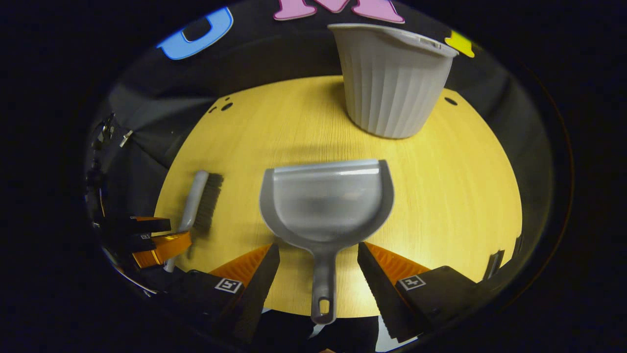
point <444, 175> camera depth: 22.2 centimeters
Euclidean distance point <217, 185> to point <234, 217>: 9.5 centimeters
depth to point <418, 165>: 24.4 centimeters
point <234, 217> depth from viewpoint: 25.5 centimeters
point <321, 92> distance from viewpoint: 38.5 centimeters
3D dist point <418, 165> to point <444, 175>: 6.2 centimeters
